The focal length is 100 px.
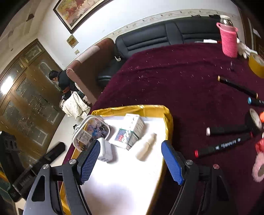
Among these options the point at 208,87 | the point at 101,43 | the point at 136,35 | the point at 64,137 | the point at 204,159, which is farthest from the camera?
the point at 64,137

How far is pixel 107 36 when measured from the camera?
1398 mm

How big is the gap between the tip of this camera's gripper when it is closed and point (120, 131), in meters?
0.08

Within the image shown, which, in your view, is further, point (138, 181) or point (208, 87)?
point (208, 87)

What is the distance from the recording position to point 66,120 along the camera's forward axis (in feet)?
7.58

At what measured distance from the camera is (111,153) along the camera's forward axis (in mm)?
218

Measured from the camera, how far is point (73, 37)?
58.98 inches

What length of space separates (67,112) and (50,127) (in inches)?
53.67

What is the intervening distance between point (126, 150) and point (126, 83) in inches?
10.21

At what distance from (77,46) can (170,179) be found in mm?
2631

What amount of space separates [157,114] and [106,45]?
5.405 feet

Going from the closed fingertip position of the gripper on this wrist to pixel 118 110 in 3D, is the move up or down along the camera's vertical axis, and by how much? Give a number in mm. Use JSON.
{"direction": "up", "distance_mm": 46}

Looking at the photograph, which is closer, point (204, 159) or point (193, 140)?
point (204, 159)

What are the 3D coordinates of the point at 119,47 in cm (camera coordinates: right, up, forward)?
(-16.4, 100.8, 129.9)

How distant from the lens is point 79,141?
214mm

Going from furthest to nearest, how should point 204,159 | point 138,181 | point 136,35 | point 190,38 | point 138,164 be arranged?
point 136,35 → point 190,38 → point 138,164 → point 138,181 → point 204,159

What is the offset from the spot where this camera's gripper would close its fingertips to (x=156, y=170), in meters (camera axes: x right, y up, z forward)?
(0.045, -0.064, 0.030)

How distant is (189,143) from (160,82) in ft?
0.68

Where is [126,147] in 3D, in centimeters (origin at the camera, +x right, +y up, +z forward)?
(-0.8, -6.3, 18.4)

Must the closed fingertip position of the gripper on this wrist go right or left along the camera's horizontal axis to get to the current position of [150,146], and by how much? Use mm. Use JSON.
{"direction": "right", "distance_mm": 38}

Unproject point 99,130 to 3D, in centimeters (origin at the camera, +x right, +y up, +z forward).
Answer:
(-7.9, -4.0, 24.7)

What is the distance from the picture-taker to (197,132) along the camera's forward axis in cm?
16.5

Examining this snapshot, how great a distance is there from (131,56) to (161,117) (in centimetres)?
50.9

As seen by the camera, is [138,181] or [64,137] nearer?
[138,181]

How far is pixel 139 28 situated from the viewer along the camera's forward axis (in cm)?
105.9

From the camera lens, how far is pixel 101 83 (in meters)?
1.30

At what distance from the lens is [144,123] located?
22.7 cm
